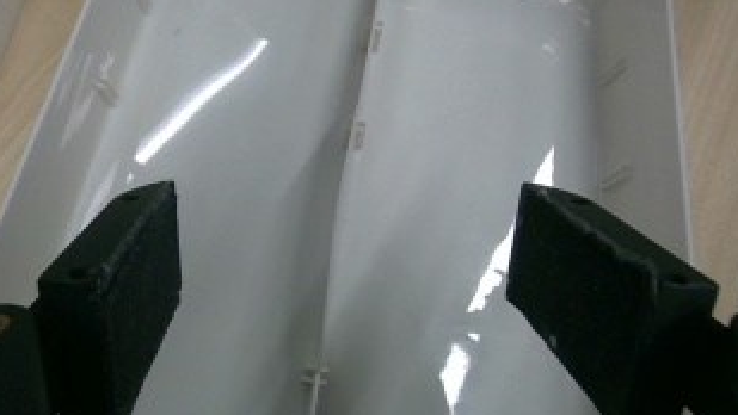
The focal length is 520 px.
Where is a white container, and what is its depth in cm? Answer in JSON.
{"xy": [352, 60], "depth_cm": 18.5}
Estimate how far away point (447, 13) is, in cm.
19.3
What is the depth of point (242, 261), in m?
0.160
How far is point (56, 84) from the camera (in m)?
0.145
